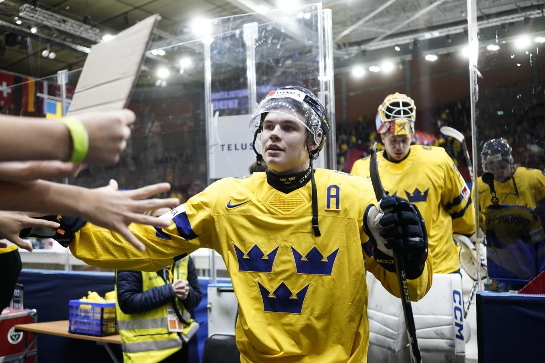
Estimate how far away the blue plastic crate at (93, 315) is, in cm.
414.5
